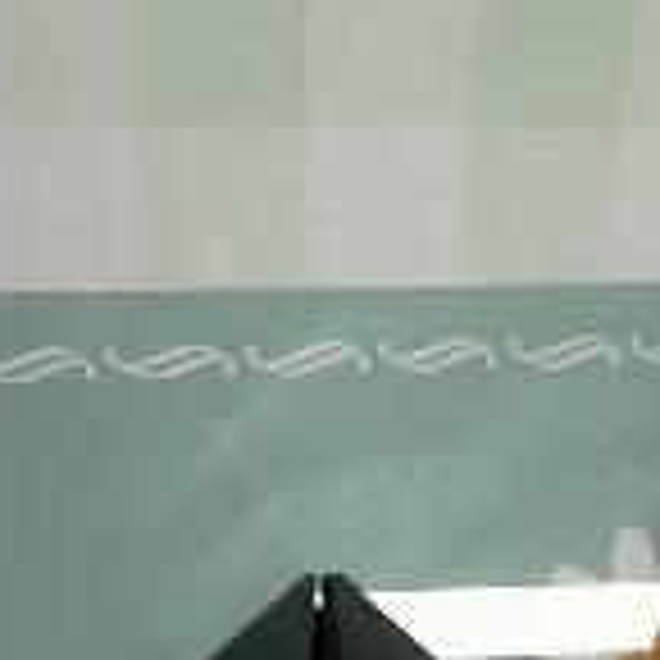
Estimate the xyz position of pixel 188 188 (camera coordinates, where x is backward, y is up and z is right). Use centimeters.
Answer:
(-26.3, 3.5, -3.5)

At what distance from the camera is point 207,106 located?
257 mm

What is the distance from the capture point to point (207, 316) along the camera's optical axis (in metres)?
0.276

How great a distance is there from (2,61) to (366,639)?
162 mm

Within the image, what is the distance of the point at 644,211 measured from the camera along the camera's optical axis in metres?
0.289

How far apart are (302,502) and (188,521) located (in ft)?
0.109

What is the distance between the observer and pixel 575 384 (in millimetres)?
304

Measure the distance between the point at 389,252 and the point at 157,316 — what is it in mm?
64

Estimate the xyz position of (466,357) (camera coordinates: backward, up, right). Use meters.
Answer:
(-0.294, -0.008, 0.038)

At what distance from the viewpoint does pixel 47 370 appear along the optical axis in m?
0.272

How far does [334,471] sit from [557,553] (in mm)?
80

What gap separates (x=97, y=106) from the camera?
25.2 cm

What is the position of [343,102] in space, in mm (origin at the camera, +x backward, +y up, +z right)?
(-264, 56, 3)

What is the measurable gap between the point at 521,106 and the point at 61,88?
0.375 feet

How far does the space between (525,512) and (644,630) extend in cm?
6.7

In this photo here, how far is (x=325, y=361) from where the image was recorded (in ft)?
0.942

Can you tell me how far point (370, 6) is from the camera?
0.845ft

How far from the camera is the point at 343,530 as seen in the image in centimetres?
30.7
